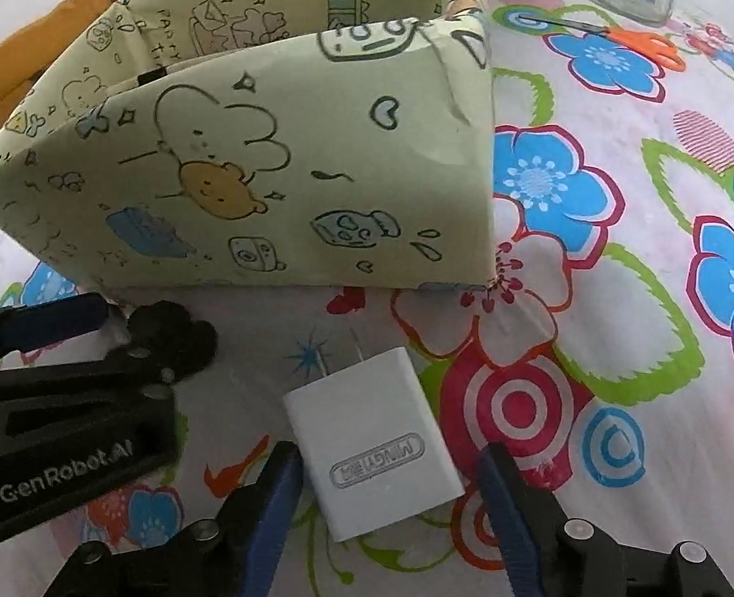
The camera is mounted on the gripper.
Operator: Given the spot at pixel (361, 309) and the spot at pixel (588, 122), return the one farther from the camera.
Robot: Probably the spot at pixel (588, 122).
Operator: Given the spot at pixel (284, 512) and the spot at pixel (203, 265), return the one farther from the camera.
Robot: Probably the spot at pixel (203, 265).
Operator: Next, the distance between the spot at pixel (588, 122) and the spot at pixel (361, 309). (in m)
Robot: They're about 0.149 m apart.
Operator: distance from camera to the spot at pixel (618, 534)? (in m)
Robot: 0.095 m or so.
